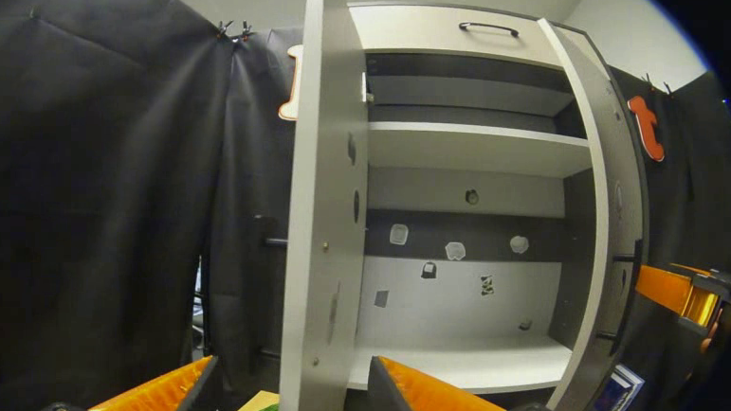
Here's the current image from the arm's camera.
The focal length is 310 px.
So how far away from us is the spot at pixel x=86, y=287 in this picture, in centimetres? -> 33.7 centimetres
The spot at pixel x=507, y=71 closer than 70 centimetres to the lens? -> yes
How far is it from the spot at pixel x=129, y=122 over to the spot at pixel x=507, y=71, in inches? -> 29.0 inches
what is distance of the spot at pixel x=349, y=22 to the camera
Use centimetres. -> 32.3 centimetres
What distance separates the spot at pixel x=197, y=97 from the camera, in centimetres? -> 67.2 centimetres
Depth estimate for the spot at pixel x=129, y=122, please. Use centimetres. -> 44.8 centimetres
